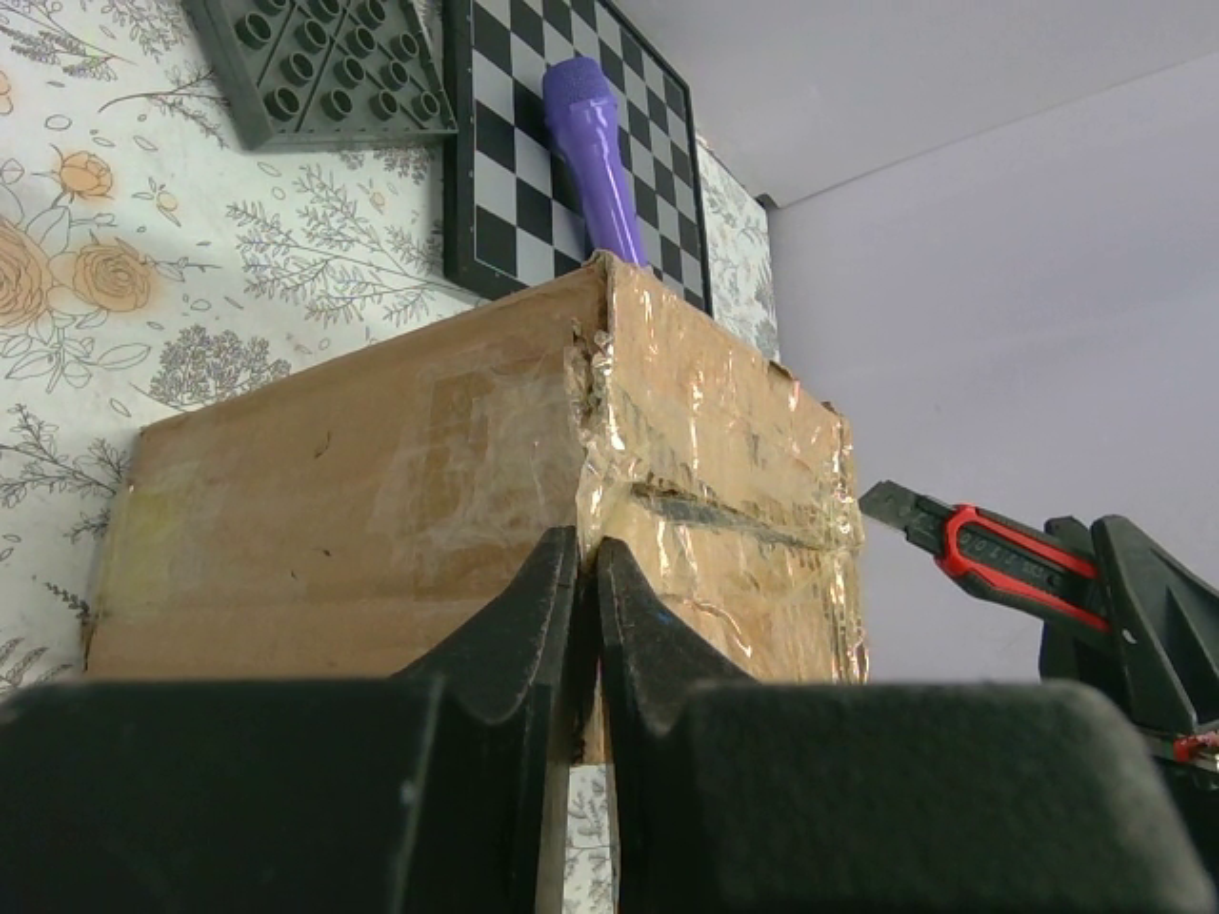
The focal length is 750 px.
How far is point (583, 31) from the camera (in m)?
0.572
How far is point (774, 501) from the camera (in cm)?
21.4
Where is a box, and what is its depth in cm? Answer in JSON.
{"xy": [311, 524], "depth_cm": 19.1}
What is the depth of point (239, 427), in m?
0.230
